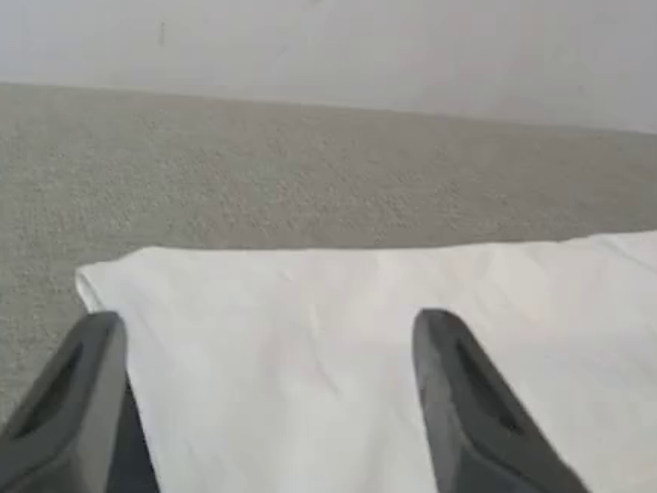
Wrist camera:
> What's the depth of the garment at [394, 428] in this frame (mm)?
Roughly 245mm.
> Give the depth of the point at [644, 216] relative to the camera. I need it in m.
Roughly 0.483m.
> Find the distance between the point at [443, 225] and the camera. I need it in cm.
Roughly 39.5cm.
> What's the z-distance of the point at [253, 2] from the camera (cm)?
Roughly 62.0cm.
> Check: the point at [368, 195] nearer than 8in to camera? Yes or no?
No.
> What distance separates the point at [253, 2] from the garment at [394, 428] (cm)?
Roughly 46.4cm.
